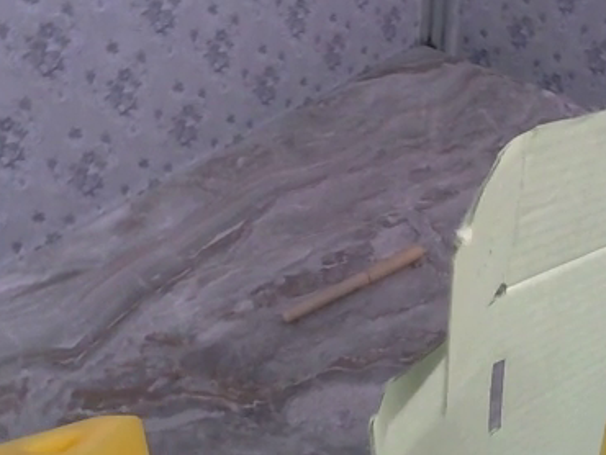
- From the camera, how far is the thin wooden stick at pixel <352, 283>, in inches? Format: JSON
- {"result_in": 21.6}
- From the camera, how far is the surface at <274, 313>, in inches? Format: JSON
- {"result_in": 21.1}
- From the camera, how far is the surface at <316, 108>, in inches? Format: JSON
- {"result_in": 30.7}
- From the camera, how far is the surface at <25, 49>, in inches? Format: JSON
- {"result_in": 21.7}
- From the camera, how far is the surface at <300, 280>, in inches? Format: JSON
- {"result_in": 22.1}
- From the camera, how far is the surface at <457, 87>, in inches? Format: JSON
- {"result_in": 31.5}
